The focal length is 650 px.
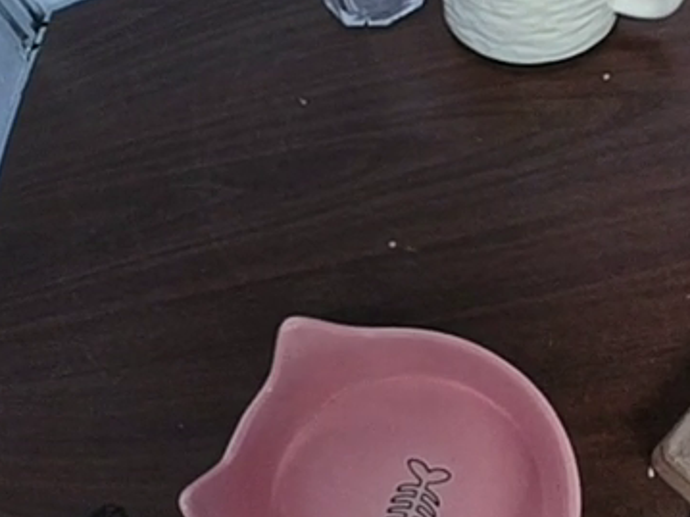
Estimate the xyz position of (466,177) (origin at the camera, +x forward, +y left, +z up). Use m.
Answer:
(0.306, -0.058, 0.039)

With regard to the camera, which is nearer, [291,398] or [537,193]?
[291,398]

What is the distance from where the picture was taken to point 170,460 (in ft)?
0.922

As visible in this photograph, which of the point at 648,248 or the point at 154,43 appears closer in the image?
the point at 648,248

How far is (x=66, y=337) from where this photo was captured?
330 mm

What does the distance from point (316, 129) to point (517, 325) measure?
15.6cm

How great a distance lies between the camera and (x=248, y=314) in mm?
305

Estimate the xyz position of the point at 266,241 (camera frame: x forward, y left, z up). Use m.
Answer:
(0.321, 0.039, 0.008)

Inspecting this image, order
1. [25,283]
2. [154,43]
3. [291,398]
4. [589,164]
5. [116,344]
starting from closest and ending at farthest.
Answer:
[291,398] < [589,164] < [116,344] < [25,283] < [154,43]

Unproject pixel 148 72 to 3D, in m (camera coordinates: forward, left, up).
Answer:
(0.415, 0.135, 0.125)

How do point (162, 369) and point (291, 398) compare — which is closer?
point (291, 398)

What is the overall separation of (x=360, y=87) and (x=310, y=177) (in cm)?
6.3

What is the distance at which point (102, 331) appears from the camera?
1.066ft

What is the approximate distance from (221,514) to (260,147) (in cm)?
20.4

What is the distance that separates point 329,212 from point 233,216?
0.174 feet

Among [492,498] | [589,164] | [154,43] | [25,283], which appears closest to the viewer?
[492,498]

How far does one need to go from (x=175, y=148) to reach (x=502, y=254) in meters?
0.203

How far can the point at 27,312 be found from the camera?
1.138 feet

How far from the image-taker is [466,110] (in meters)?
0.325

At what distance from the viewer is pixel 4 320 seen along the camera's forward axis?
13.77 inches

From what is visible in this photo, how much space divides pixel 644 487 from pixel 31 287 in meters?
0.335

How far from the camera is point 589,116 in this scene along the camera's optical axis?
30.3cm

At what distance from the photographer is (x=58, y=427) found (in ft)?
1.002
